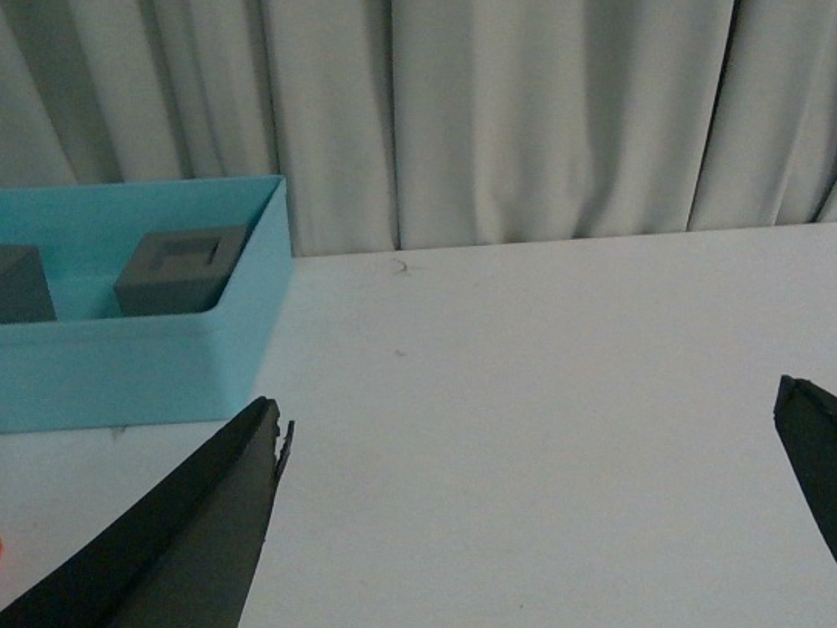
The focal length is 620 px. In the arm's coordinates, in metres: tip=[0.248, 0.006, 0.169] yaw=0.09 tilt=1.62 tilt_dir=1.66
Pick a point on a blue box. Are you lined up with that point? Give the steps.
Blue box: at (149, 381)
Spot straight below the gripper: below the picture
Gap right in the picture ~ -0.231 m
Gap up in the picture ~ 0.267 m
Picture right, in the arm's axes = (cos(yaw), sin(yaw)) = (cos(0.09), sin(0.09)) = (0.996, 0.090)
Picture up, in the arm's axes = (-sin(yaw), cos(yaw)) = (-0.090, 0.996)
Move = gap right * picture right + gap up * picture up = -0.231 * (0.996, 0.090) + 0.267 * (-0.090, 0.996) = (-0.254, 0.245) m
Goal = tip + move = (0.248, 0.006) + (-0.254, 0.245) = (-0.006, 0.251) m
Distance to move = sqrt((-0.254)**2 + 0.245**2) = 0.353 m
Lined up (within 0.02 m)? 0.353 >= 0.02, so no
